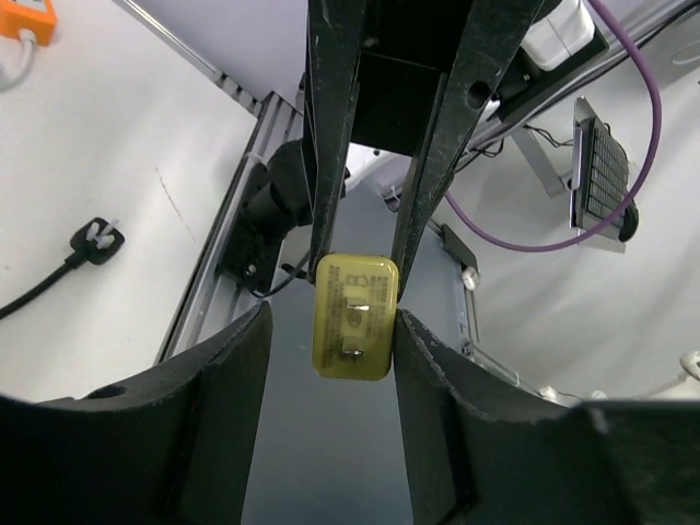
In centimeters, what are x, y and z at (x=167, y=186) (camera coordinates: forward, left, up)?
(49.2, 20.8, 9.1)

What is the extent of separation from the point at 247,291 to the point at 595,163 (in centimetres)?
47.7

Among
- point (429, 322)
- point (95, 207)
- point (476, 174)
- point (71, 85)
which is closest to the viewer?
point (95, 207)

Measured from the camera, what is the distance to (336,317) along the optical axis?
138mm

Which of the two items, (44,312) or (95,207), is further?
(95,207)

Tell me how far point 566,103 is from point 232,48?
0.561 m

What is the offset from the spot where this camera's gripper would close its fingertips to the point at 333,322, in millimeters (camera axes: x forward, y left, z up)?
(-11, -1, -1)

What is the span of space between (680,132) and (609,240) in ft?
0.767

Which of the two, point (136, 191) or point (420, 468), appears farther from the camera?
point (136, 191)

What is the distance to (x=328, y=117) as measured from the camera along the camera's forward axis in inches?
5.69

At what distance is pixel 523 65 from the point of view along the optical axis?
43.3 cm

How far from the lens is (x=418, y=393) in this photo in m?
0.098

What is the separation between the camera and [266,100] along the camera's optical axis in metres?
0.727

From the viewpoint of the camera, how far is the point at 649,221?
93.6 cm

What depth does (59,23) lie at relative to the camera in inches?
18.96

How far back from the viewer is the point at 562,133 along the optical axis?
744 mm

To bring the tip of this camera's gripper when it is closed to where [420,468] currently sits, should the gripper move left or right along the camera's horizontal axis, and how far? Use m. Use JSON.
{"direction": "right", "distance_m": 0.022}

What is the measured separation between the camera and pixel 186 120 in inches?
22.04

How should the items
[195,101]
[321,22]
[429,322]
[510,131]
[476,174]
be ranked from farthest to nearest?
1. [476,174]
2. [429,322]
3. [510,131]
4. [195,101]
5. [321,22]

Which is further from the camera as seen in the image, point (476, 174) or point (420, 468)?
point (476, 174)

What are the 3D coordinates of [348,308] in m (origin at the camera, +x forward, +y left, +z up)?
(0.138, 0.000, -0.014)

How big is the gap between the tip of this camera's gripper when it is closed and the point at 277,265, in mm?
412

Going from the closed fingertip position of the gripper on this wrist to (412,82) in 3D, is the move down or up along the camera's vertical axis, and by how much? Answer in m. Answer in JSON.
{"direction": "up", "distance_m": 0.080}

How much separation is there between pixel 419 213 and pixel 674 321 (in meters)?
1.297

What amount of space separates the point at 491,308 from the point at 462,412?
122.0cm

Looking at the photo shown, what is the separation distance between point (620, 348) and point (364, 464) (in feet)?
3.461

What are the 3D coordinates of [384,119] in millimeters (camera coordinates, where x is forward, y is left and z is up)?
(153, -13, 52)
